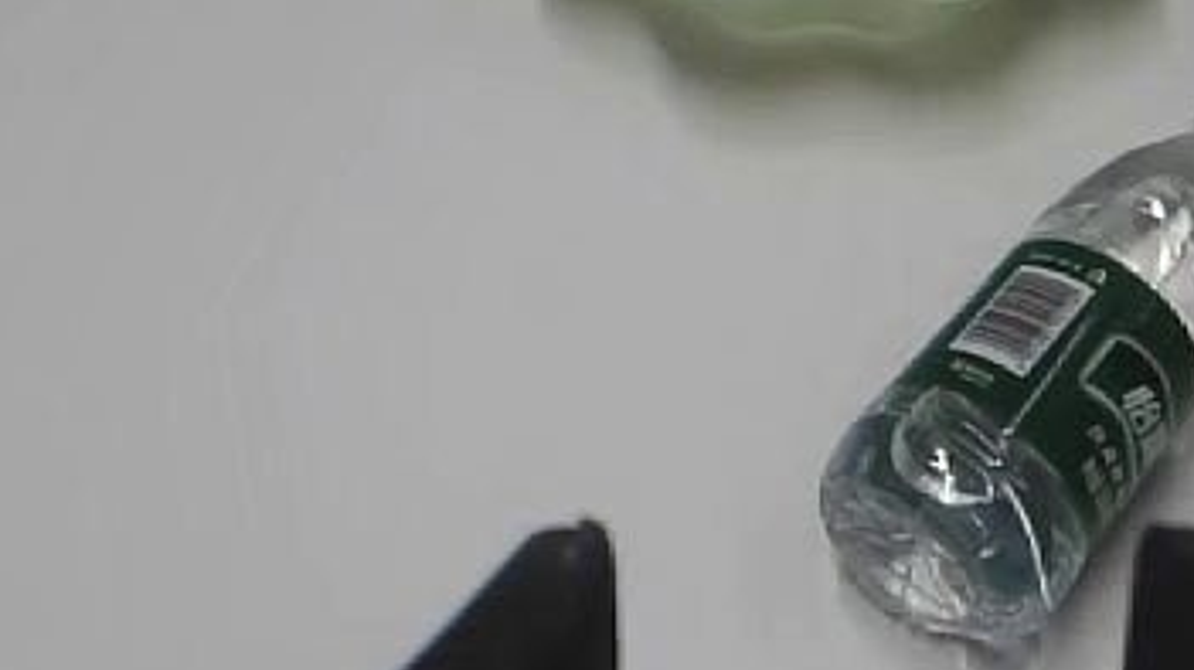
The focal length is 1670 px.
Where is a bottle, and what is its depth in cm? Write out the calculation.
Location: (977, 488)
Edge pixels: (992, 280), (1184, 420)
Apparent size = sqrt((1184 - 992)^2 + (420 - 280)^2) = 238 px
Real size: about 5.4 cm
Depth = focal length * real size / apparent size = 1670 * 5.4 / 238 = 37.9 cm
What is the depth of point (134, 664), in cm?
38.3
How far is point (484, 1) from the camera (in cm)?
53.8
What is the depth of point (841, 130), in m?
0.496
